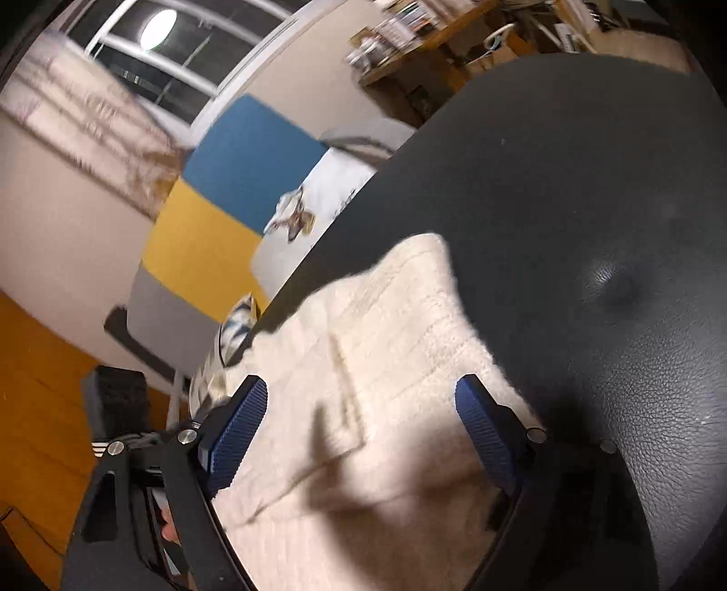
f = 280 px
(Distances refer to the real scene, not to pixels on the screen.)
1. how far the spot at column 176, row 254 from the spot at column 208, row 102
Roughly 0.723 m.
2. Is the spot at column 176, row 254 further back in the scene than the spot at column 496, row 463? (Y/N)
Y.
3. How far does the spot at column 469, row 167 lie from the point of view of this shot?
Roughly 0.201 m.
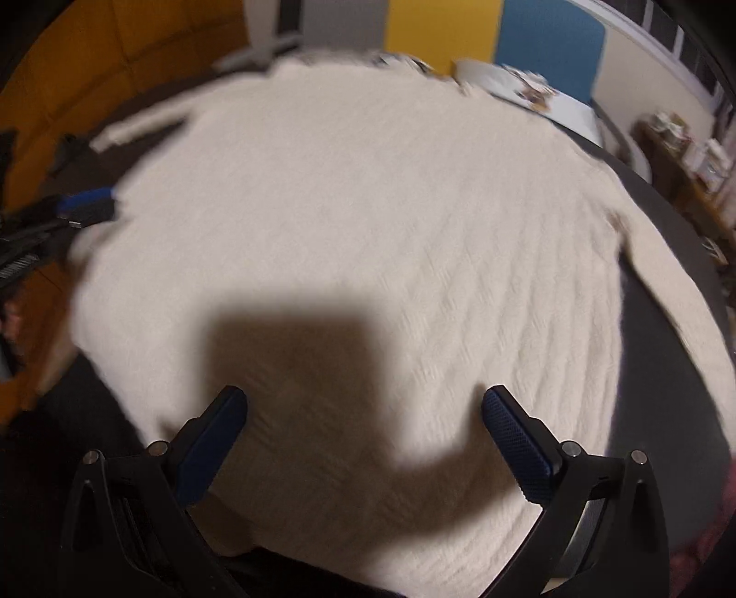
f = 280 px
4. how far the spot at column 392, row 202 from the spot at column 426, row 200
Roughly 0.025 m.
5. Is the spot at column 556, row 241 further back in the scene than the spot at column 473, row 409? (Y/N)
Y.
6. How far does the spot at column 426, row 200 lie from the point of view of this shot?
Roughly 0.189 m.
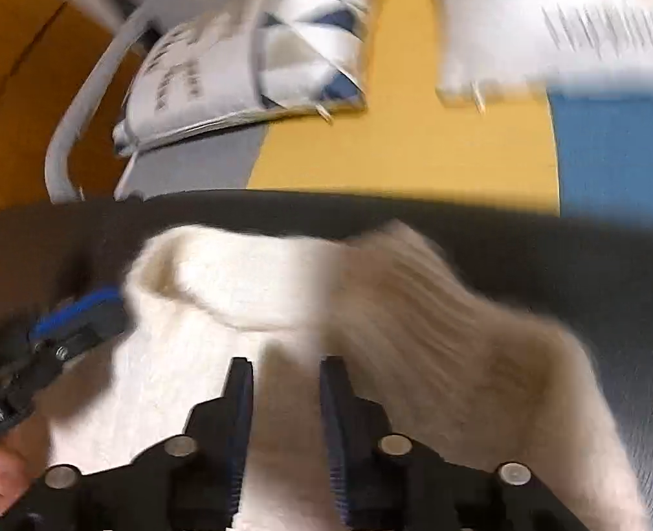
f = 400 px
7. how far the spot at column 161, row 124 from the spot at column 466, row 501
Roughly 0.686 m.
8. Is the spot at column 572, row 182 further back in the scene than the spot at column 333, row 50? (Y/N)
N.
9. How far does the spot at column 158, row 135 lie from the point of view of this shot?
Roughly 0.642 m.
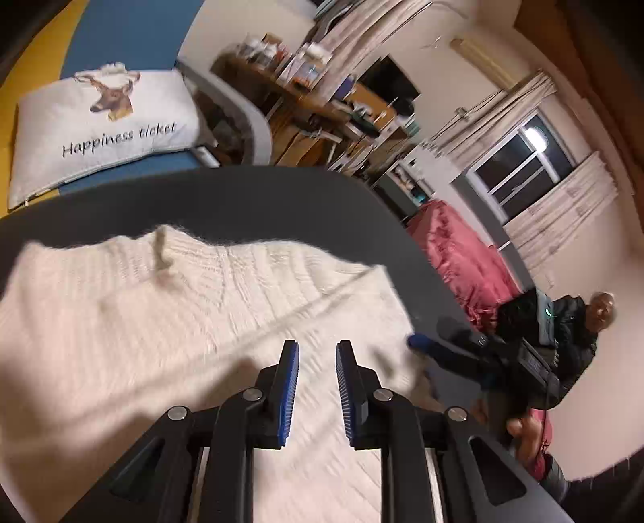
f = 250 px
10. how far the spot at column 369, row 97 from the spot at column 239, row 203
Roughly 1.950 m.
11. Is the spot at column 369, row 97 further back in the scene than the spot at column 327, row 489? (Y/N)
Y.
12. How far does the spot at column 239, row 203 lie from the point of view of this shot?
Roughly 0.239 m.
